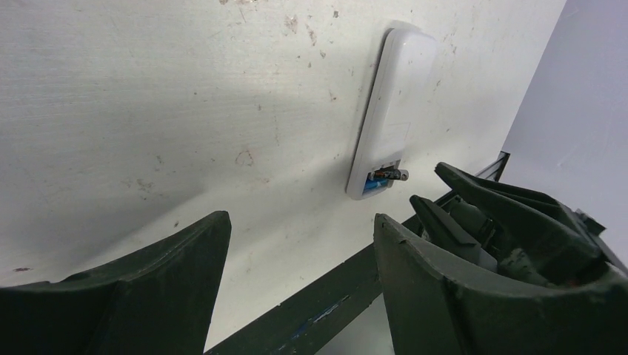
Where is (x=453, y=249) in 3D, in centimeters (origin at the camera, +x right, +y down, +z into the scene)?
(9.1, 4.4, 20.6)

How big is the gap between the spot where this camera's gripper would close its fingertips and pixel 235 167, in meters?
0.050

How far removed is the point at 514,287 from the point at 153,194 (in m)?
0.141

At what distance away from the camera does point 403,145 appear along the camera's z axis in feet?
0.887

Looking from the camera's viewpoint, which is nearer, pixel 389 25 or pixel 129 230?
pixel 129 230

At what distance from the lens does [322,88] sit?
0.197 m

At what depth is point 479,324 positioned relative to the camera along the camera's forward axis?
0.055 meters

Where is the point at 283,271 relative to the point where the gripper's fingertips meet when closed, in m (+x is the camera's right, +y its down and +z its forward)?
(-0.018, 0.054, 0.104)

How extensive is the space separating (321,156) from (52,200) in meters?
0.150

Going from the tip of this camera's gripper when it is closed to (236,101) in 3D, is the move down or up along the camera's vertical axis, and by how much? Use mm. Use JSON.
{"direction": "up", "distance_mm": 56}

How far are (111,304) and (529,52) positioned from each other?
617mm

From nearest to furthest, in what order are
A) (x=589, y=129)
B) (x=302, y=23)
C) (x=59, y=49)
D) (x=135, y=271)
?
(x=135, y=271), (x=59, y=49), (x=302, y=23), (x=589, y=129)

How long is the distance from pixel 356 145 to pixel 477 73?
0.223 metres

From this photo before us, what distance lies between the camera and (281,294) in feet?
0.874

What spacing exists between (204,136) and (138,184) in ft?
0.119

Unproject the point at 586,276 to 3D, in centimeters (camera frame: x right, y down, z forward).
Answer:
(12.1, 4.2, 13.9)

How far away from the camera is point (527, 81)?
1.865ft

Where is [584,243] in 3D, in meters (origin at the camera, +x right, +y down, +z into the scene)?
(0.121, 0.028, 0.141)

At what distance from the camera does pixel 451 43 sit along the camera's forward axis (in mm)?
295

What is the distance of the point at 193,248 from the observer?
10.4 cm

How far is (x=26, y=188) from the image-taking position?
0.110 metres

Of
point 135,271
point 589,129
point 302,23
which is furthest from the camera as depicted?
point 589,129

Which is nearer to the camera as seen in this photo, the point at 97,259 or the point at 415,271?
the point at 415,271

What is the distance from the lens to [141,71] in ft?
0.396

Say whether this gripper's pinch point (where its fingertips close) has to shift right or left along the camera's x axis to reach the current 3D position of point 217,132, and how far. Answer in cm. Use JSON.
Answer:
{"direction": "left", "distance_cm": 4.1}

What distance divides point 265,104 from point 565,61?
2.247 ft

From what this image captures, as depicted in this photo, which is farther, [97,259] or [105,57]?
[97,259]
